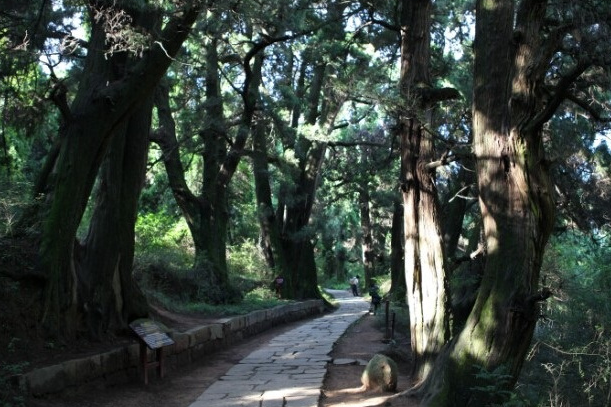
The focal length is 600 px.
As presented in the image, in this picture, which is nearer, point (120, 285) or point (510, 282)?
point (510, 282)

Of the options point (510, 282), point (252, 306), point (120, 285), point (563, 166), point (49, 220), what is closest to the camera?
point (510, 282)

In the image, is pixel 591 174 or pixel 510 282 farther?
pixel 591 174

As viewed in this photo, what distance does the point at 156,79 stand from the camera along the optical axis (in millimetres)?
8378

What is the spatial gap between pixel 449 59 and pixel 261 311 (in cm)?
839

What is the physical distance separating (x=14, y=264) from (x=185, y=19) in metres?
3.96

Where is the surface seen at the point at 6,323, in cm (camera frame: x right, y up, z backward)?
(-344, -138, -687)

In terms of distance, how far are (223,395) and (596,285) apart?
24.2ft

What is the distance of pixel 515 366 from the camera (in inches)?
242

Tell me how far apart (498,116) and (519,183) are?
834mm

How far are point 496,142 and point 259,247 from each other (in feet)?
65.9

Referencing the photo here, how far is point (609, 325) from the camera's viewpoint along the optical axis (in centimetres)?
881

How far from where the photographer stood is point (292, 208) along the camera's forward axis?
23108 mm

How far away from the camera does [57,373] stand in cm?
667

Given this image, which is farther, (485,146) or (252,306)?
(252,306)

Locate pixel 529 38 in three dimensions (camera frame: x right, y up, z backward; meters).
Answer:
(2.34, 1.72, -6.25)

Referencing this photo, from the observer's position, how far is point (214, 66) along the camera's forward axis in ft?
54.2

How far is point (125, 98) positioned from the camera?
814 cm

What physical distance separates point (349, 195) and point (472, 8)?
60.6 ft

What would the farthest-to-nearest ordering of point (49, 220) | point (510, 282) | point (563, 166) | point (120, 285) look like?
1. point (563, 166)
2. point (120, 285)
3. point (49, 220)
4. point (510, 282)

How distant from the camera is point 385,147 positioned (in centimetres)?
1979

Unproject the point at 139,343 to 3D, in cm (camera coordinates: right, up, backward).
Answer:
(-243, -205, -873)

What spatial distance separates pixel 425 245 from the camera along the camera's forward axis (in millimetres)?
8629
